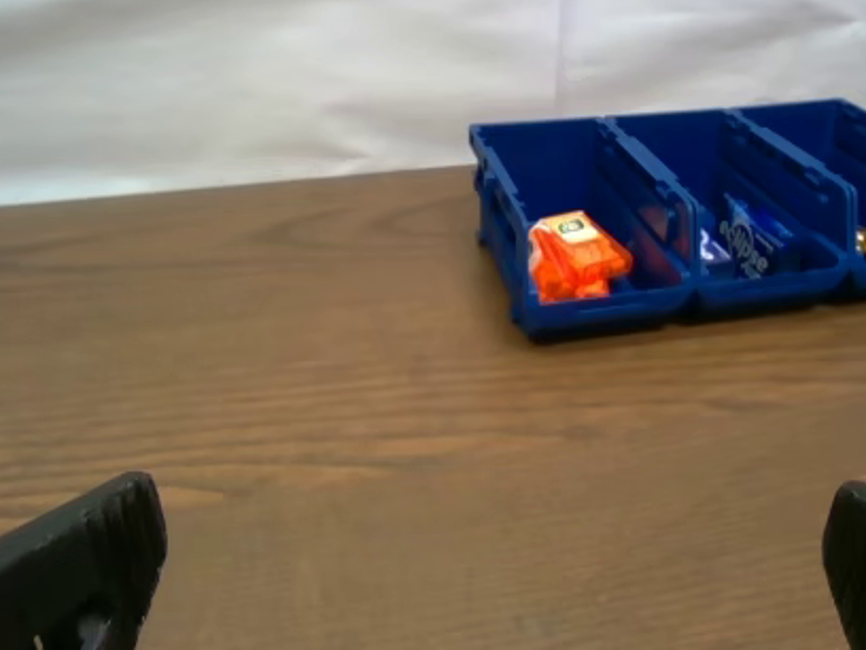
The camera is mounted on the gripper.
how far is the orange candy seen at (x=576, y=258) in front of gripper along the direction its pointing Still 0.301 metres.
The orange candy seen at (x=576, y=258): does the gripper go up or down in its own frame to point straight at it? It's down in the gripper's frame.
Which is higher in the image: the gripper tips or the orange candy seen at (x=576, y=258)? In the image, the orange candy seen at (x=576, y=258) appears higher than the gripper tips.
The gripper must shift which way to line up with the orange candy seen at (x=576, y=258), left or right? I'm going with right.
